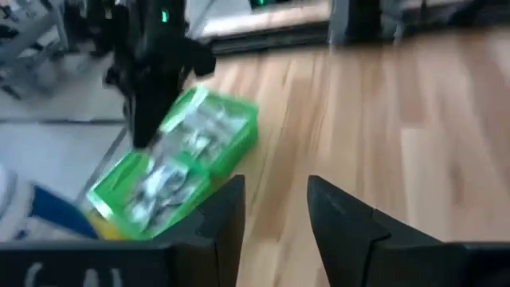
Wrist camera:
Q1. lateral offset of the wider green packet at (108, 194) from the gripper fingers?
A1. Left: 224 millimetres.

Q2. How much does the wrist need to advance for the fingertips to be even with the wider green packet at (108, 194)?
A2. 226 millimetres.

